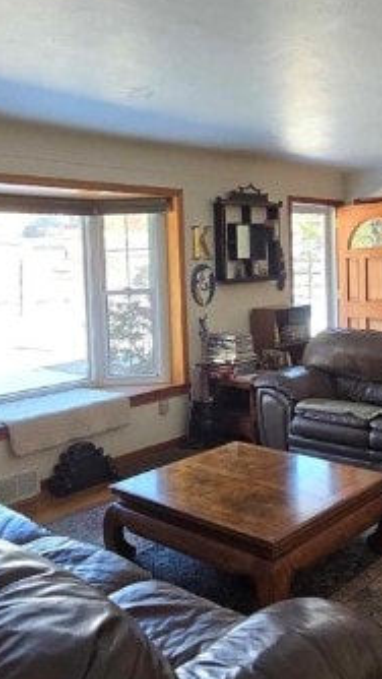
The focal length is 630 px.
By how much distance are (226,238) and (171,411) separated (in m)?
1.41

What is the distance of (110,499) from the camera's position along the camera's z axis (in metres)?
3.79

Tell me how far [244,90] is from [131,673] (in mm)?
2814

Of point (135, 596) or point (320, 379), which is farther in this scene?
point (320, 379)

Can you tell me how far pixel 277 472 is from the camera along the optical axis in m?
3.03

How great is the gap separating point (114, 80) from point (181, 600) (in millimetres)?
2170

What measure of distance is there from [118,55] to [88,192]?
1.85 meters

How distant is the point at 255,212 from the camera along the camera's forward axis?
5229mm

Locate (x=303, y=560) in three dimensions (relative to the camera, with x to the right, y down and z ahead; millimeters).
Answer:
(424, 818, 2465)

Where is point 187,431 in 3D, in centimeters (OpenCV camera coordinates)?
(-3, 68, 486)

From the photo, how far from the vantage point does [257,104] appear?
340 cm

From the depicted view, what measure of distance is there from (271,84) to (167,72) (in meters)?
0.58

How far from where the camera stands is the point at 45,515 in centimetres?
362

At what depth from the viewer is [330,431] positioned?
12.8ft

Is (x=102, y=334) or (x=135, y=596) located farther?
(x=102, y=334)

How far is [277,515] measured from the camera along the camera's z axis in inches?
100

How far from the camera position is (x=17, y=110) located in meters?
3.32

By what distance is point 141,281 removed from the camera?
479cm

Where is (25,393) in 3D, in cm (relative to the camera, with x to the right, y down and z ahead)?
(-112, 35, 432)

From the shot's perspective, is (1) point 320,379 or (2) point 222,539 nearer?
(2) point 222,539

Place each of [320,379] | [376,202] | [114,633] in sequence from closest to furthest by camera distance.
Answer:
[114,633]
[320,379]
[376,202]

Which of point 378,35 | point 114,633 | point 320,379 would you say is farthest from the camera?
point 320,379

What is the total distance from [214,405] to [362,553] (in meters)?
2.00
